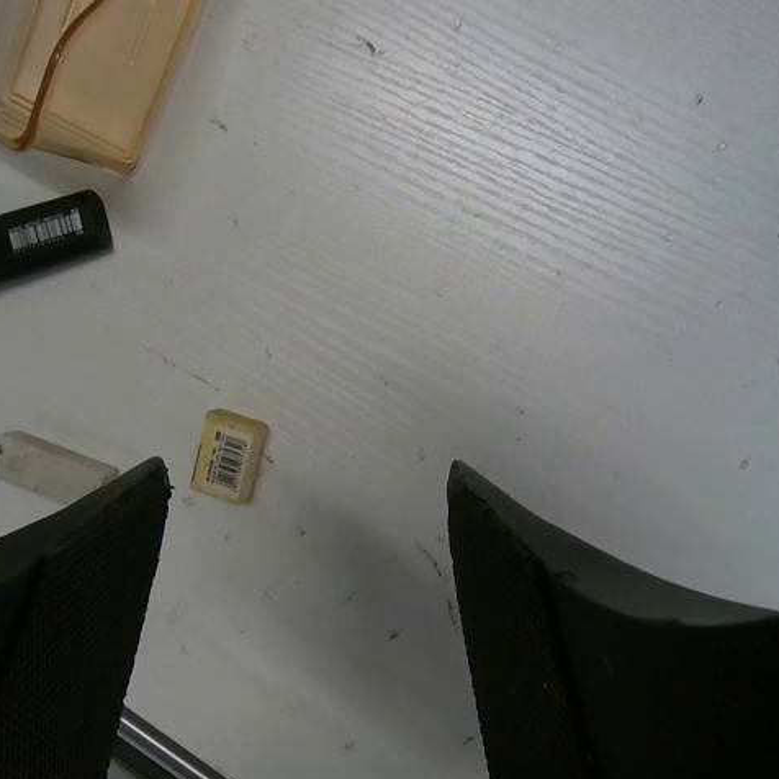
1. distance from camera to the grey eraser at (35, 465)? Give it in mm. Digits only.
273
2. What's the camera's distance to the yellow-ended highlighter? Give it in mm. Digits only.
257
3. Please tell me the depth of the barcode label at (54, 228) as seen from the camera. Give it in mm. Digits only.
252
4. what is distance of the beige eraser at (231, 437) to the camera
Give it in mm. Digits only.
246
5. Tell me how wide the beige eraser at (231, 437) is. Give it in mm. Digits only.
24
